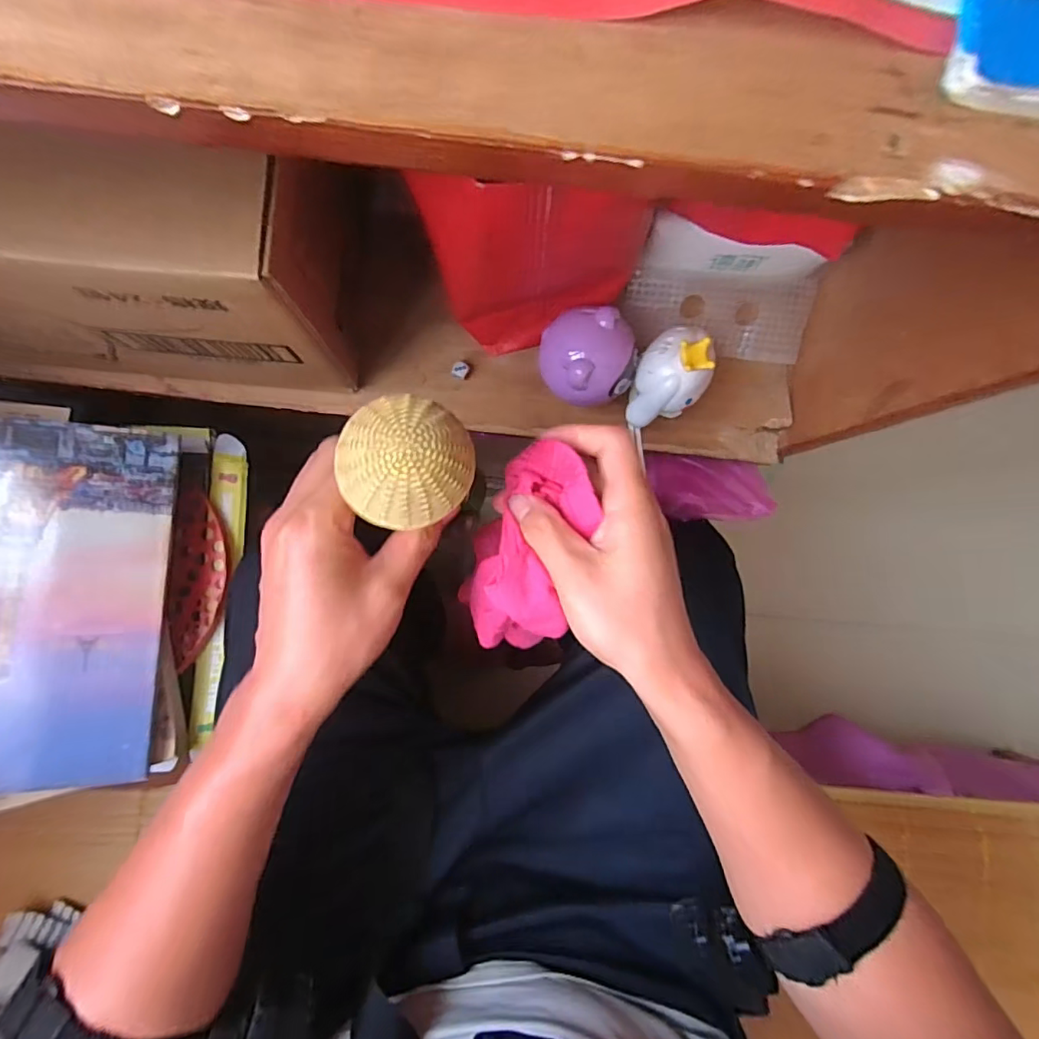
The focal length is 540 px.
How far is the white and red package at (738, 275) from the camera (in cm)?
41.6
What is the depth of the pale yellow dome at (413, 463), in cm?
25.0
